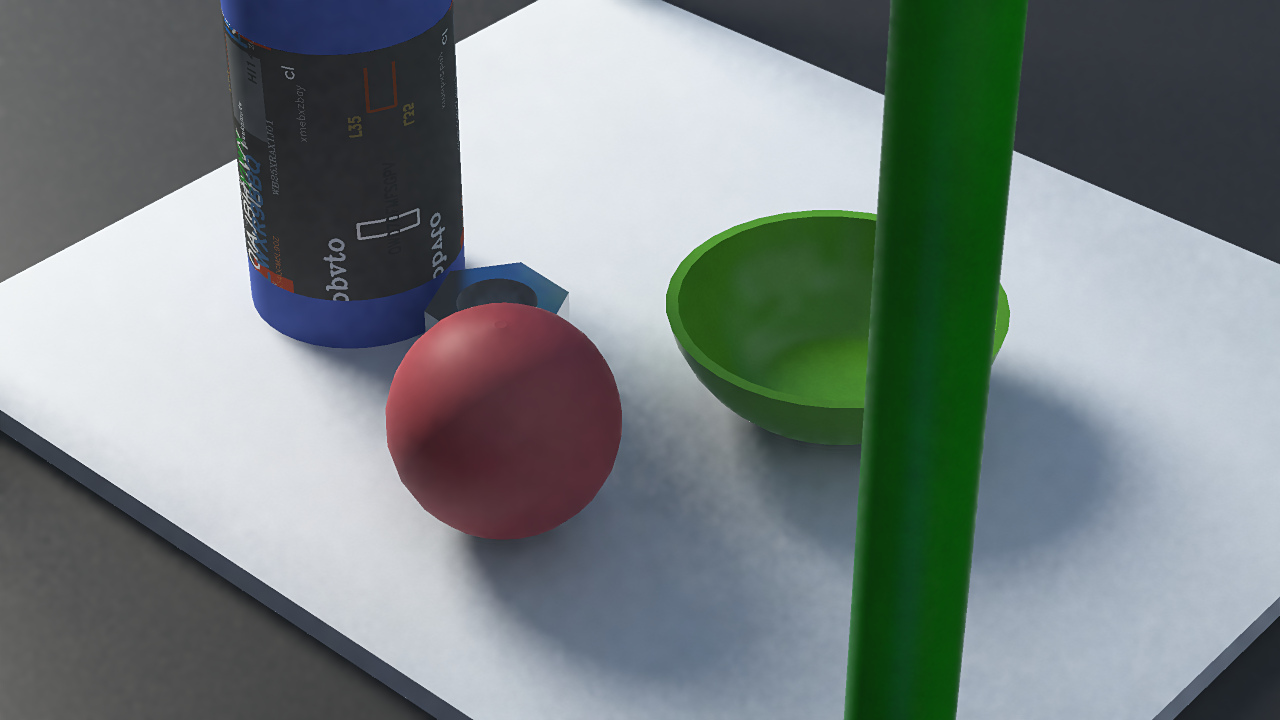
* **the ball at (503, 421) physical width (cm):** 5
